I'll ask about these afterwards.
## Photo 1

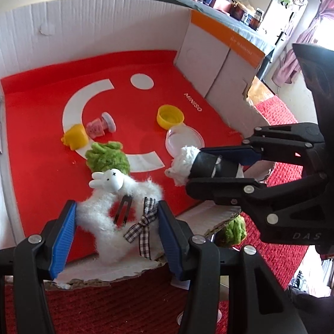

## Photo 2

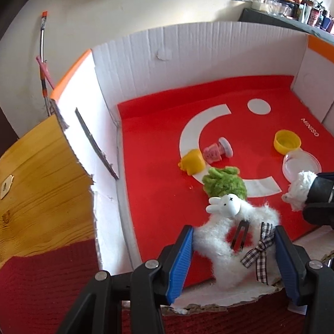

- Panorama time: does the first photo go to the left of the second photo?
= no
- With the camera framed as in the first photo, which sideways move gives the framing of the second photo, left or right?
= left
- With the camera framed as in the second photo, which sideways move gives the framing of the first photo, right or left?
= right
